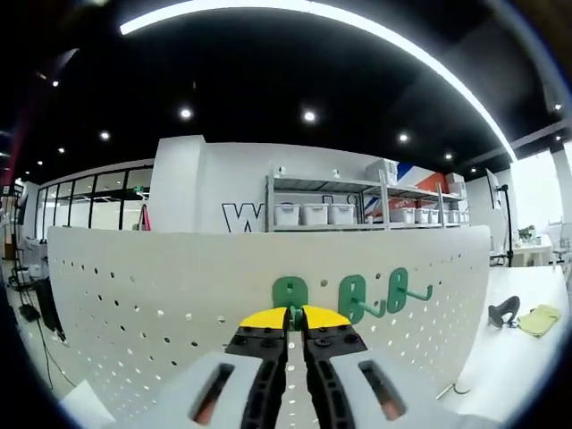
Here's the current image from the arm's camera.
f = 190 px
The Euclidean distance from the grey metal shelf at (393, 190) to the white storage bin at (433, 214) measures 0.979m.
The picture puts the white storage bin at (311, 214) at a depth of 2.128m.
